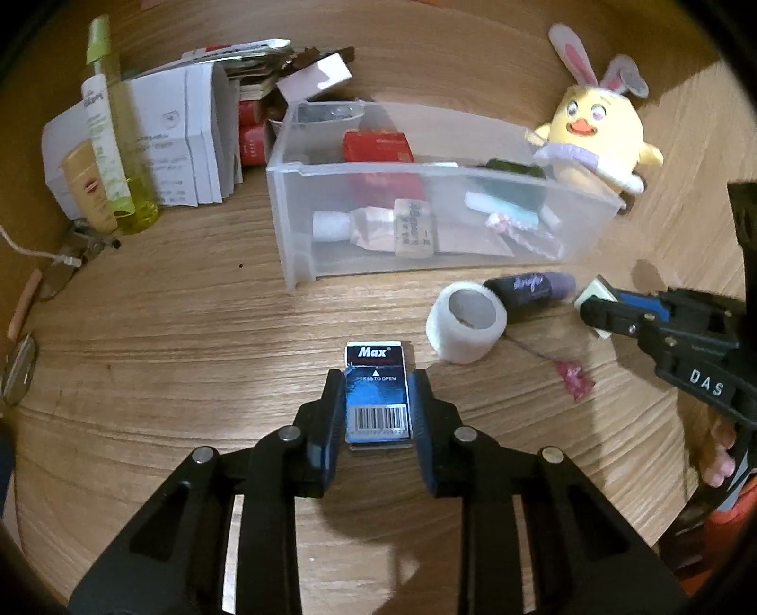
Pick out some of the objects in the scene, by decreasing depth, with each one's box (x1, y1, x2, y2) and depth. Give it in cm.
- red box: [239, 123, 266, 167], 23.3 cm
- small white box: [277, 53, 352, 104], 22.2 cm
- red box: [239, 100, 263, 127], 21.1 cm
- clear plastic bin: [267, 102, 623, 288], 16.0 cm
- white tape roll: [426, 281, 507, 364], 15.8 cm
- folded white paper: [42, 63, 239, 219], 15.5 cm
- dark purple tube: [484, 272, 576, 313], 15.0 cm
- small white box: [574, 276, 618, 340], 14.3 cm
- red box: [342, 130, 424, 208], 13.2 cm

